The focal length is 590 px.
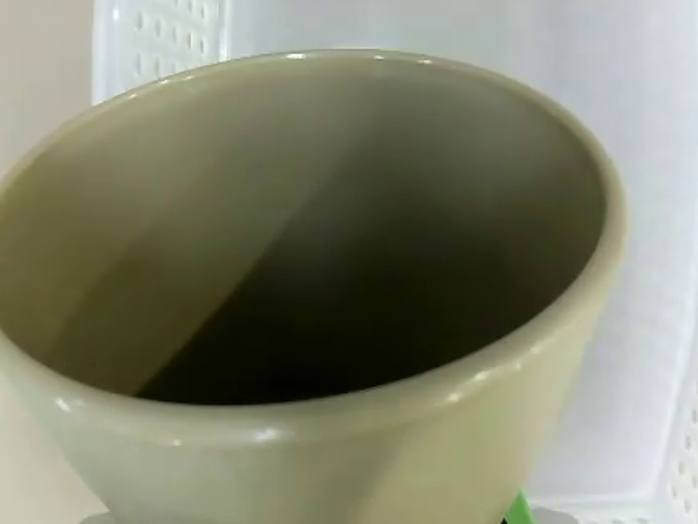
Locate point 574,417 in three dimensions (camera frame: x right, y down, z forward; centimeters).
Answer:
(9.1, 6.2, 22.1)

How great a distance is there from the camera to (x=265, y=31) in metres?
0.20

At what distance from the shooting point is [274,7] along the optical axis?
0.20 metres

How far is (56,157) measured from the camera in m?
0.09

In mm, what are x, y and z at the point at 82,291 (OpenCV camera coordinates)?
(-46, 5, 96)

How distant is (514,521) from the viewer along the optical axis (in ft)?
0.33

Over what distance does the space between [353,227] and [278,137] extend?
0.02 m

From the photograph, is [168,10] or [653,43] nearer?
[168,10]

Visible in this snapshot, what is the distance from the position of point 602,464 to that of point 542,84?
15.6 cm

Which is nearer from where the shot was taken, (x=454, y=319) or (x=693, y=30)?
(x=454, y=319)

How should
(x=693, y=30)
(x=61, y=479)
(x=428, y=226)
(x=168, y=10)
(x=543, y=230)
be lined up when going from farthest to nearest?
(x=61, y=479), (x=693, y=30), (x=168, y=10), (x=428, y=226), (x=543, y=230)

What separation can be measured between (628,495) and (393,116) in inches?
8.31

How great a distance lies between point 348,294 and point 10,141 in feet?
0.55

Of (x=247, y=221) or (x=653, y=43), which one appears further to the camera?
(x=653, y=43)

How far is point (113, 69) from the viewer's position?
132 millimetres

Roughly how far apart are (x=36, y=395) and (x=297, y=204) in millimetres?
75

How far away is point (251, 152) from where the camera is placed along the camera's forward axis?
11.2cm

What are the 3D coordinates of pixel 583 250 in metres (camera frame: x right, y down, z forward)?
(0.033, -0.002, 0.078)

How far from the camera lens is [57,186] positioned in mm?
89

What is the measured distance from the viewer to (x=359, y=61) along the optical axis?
0.10 m

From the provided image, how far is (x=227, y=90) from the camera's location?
0.10 metres

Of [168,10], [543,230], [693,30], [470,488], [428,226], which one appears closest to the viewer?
[470,488]

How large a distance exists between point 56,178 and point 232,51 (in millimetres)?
128
